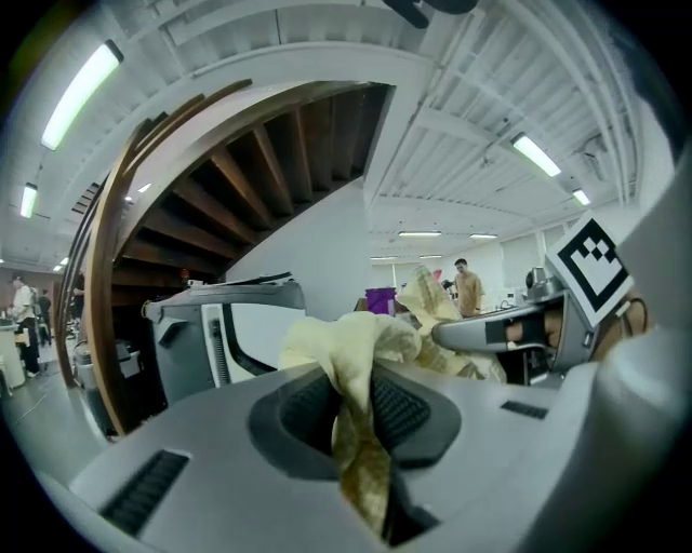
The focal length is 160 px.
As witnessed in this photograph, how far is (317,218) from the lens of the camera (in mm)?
1836

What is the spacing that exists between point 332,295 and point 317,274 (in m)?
0.288

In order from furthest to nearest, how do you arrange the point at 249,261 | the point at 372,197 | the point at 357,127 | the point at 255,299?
the point at 372,197 > the point at 249,261 > the point at 357,127 > the point at 255,299

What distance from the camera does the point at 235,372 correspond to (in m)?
0.448

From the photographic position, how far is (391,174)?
205.5cm

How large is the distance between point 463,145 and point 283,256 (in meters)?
2.514

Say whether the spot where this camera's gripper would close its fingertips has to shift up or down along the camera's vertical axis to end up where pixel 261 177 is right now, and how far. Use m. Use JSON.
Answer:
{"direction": "up", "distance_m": 0.837}

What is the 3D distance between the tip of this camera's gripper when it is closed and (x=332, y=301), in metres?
1.728

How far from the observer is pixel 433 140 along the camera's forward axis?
1375mm

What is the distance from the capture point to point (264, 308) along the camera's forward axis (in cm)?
53.0

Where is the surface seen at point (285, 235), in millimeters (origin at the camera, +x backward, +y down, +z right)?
(-1780, -501, -693)

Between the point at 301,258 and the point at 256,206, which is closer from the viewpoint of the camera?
the point at 256,206

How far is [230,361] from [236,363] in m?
0.020

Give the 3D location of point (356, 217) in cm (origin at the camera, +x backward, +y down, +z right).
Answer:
(-192.3, -76.0, 12.4)

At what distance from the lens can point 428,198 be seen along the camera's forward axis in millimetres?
2684

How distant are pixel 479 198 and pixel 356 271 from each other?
2969 mm

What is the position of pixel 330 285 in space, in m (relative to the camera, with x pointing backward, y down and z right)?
(-1.824, 0.073, -0.179)

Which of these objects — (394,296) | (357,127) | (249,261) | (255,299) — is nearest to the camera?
(255,299)

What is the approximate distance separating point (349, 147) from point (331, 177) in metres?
0.396

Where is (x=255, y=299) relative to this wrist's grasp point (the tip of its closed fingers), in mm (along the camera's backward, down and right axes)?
(-417, 19, -326)

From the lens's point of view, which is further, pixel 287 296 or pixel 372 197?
pixel 372 197

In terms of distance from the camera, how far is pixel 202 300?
45.4 centimetres

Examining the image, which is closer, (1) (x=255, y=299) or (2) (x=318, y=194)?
(1) (x=255, y=299)

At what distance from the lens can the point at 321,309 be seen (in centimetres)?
179.4

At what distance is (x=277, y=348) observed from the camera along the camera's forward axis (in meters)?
0.532

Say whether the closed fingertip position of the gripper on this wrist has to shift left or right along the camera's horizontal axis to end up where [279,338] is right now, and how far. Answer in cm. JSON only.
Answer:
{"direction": "left", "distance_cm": 24.7}

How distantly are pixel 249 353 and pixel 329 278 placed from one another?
137.9cm
